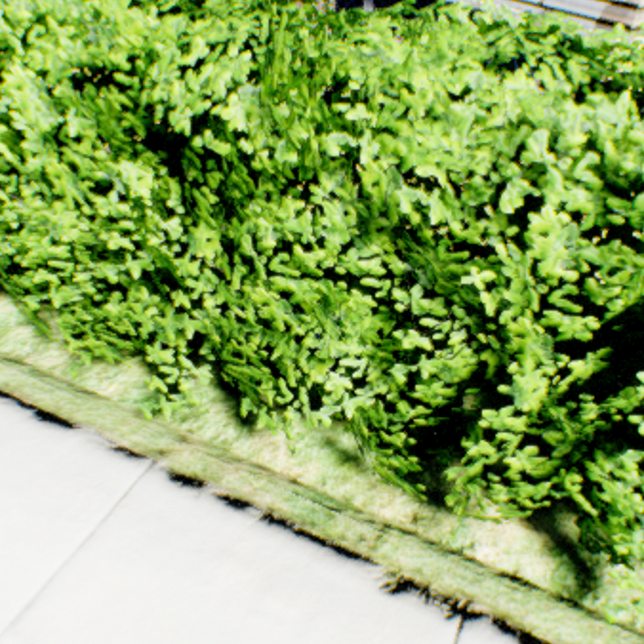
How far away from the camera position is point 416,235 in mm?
2408

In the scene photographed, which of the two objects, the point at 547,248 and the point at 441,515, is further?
the point at 441,515

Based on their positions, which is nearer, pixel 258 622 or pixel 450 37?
pixel 258 622

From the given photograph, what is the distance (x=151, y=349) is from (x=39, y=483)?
904 mm

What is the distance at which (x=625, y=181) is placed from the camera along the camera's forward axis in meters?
2.21

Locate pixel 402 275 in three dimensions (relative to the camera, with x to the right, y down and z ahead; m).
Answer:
(0.38, -0.22, 2.85)

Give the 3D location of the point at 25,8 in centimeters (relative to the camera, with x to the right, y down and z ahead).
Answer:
(-135, -143, 283)

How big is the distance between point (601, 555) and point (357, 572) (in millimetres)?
1344

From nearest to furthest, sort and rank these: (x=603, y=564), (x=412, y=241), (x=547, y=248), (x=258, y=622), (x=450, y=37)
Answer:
(x=547, y=248) < (x=412, y=241) < (x=258, y=622) < (x=450, y=37) < (x=603, y=564)

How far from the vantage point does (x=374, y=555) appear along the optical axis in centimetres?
301

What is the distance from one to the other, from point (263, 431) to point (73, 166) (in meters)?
1.87

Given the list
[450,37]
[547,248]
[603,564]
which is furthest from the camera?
[603,564]

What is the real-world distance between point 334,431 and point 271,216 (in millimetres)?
1566

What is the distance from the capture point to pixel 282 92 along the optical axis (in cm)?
262

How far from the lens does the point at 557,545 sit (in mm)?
3238

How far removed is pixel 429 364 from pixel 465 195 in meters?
0.77

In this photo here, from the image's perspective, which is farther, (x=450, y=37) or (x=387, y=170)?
(x=450, y=37)

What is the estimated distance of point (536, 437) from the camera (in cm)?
386

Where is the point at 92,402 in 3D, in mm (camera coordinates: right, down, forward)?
(-1387, 494, 3698)

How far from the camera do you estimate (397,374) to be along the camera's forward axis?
8.96ft

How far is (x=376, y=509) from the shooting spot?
3.34m

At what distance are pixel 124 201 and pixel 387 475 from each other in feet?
6.53

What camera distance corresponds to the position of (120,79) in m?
2.67
